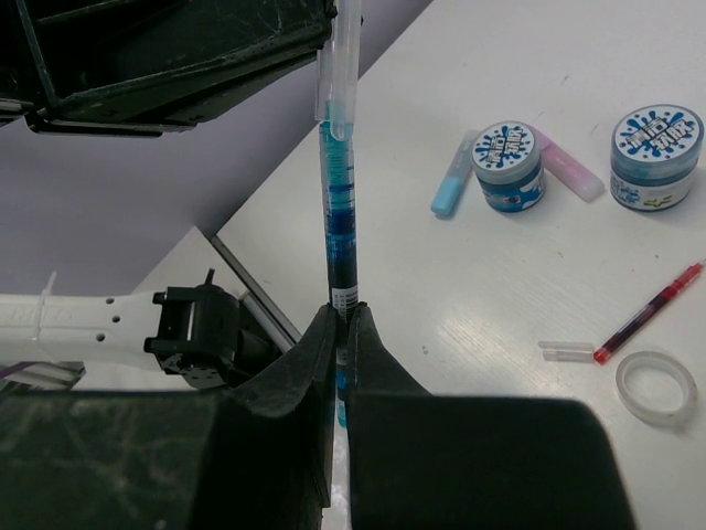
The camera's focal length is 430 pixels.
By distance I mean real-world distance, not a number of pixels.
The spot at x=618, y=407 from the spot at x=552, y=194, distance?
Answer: About 0.214 meters
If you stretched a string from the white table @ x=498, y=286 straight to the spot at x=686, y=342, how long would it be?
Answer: About 0.156 meters
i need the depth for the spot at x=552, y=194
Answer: About 0.445 meters
